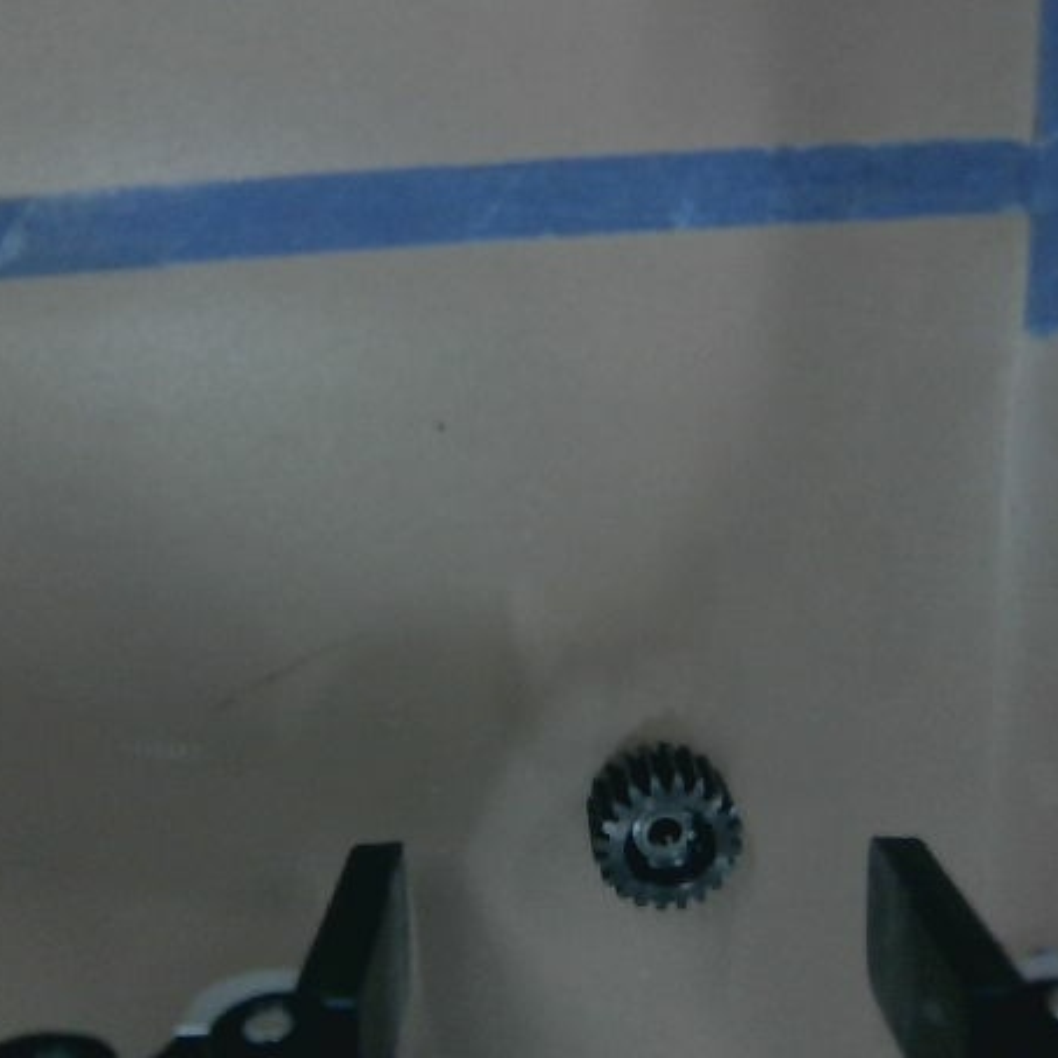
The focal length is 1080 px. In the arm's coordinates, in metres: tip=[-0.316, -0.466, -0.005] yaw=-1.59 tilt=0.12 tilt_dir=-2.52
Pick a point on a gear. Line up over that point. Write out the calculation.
Gear: at (662, 811)
Going straight down, the gripper lands at: (633, 886)
Offset right in the image ≈ 0.004 m
Offset up in the image ≈ 0.012 m
Image right, in the arm's axes = (cos(yaw), sin(yaw)) = (cos(-1.59), sin(-1.59)) = (-0.019, -1.000)
Image up, in the arm's axes = (-sin(yaw), cos(yaw)) = (1.000, -0.019)
Move = offset right × image right + offset up × image up = 0.004 × (-0.019, -1.000) + 0.012 × (1.000, -0.019) = (0.012, -0.004) m
Target = tip + move = (-0.316, -0.466) + (0.012, -0.004) = (-0.304, -0.470) m
Distance to move = √(0.012² + (-0.004)²) = 0.013 m
Lined up before the move (within 0.02 m)? 0.013 < 0.02, so yes
